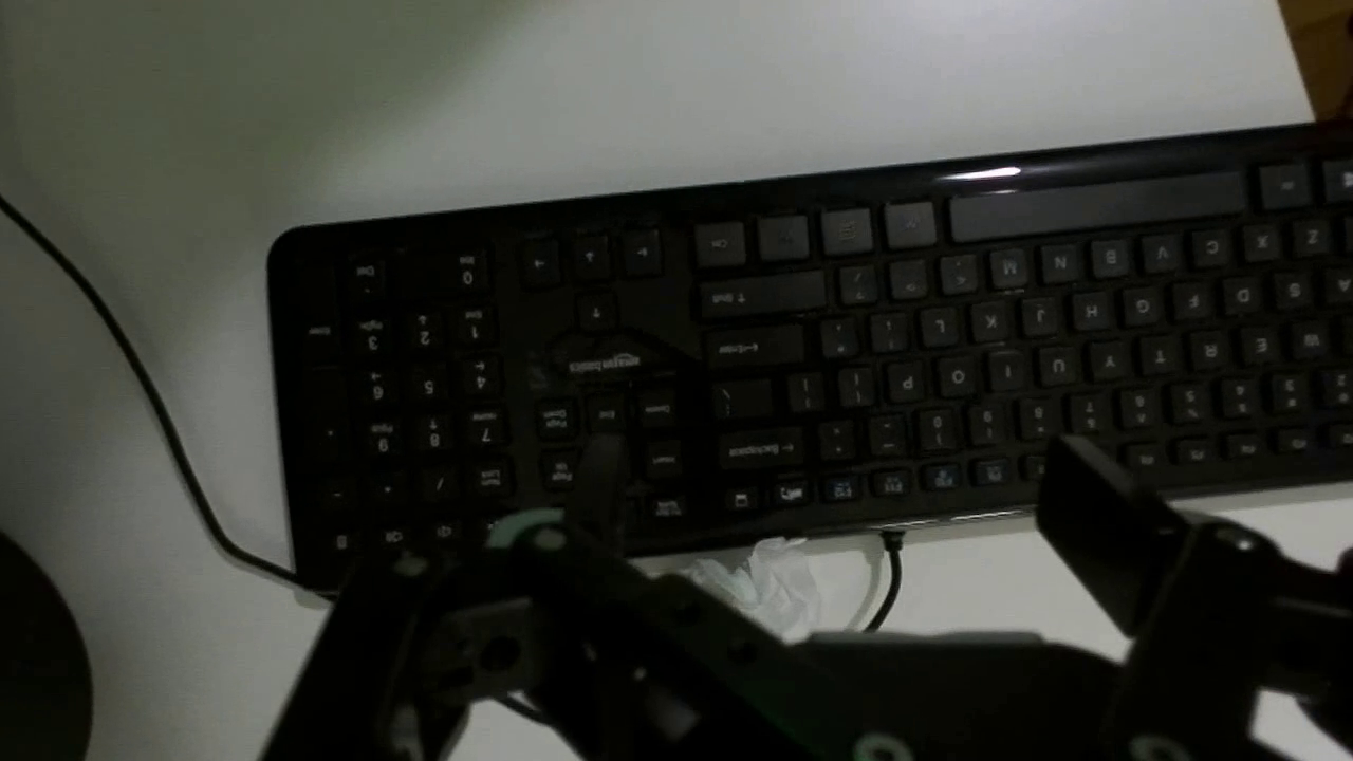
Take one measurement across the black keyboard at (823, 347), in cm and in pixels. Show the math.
True span ≈ 13.5 cm
Endpoints: (805, 177), (843, 532)
Apparent span = sqrt((843 - 805)^2 + (532 - 177)^2) = 357 px
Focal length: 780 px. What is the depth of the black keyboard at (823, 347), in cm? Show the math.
Distance = focal length * true span / apparent span = 780 * 13.5 / 357 = 29.5 cm
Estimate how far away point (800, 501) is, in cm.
29.0
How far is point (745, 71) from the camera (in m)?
0.300
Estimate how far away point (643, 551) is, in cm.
29.4
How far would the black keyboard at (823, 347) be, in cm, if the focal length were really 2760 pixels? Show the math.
Distance = focal length * true span / apparent span = 2760 * 13.5 / 357 = 104.4 cm
